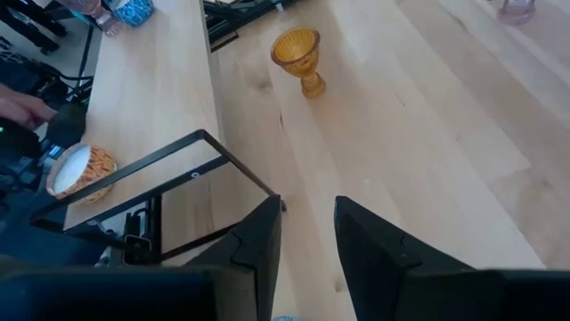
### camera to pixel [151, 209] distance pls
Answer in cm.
46.5 centimeters

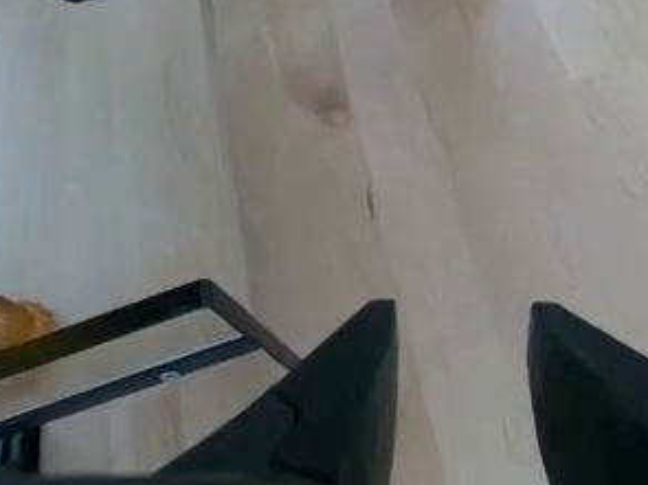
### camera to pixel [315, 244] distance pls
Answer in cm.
45.1 centimeters

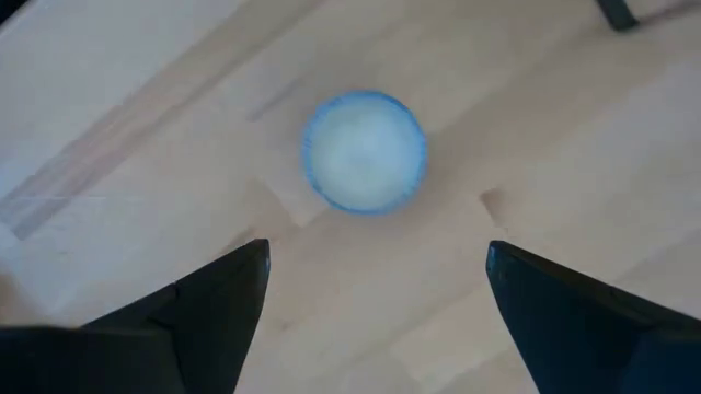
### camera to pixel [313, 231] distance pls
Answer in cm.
21.4 centimeters

